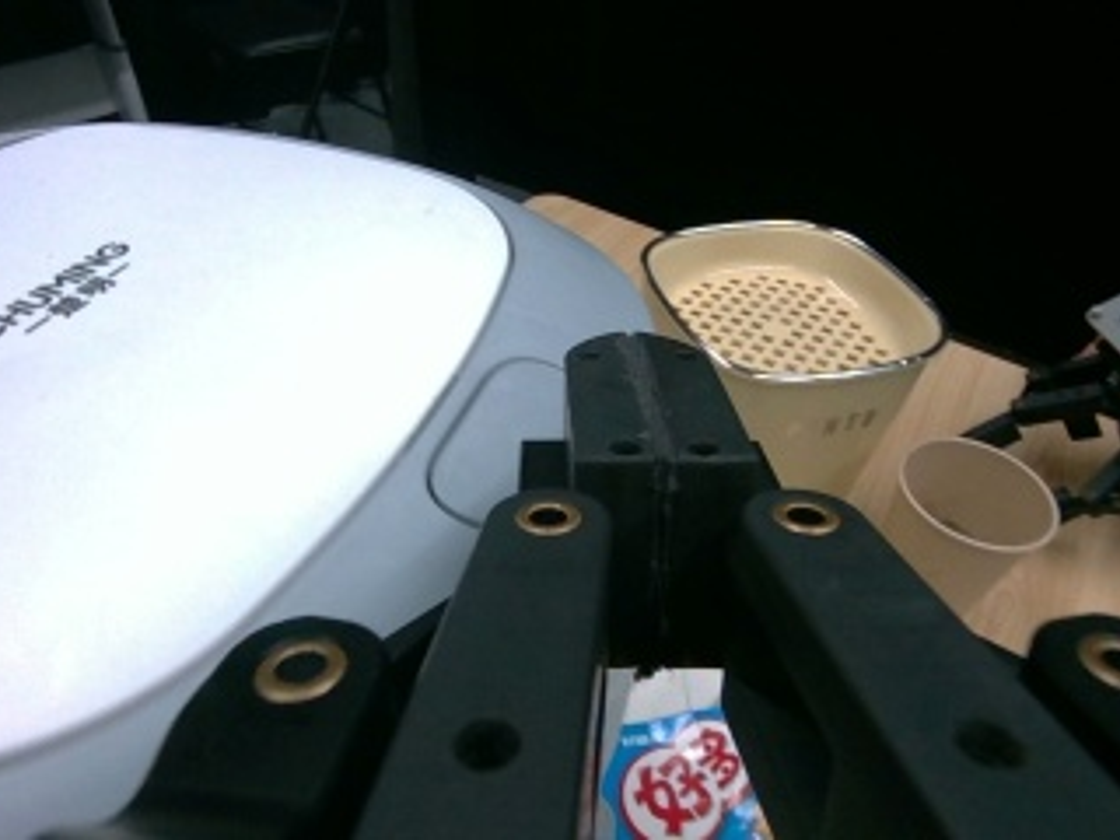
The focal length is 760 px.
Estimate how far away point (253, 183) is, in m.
0.185
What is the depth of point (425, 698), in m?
0.055
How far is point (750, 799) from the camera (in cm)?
30.3
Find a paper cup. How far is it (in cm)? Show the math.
Location: (971, 516)
Endpoints: (909, 455), (1013, 559)
Apparent size = sqrt((1013 - 909)**2 + (559 - 455)**2) = 147 px
True size ~ 7.2 cm
Depth = focal length * true size / apparent size = 760 * 7.2 / 147 = 37.2 cm
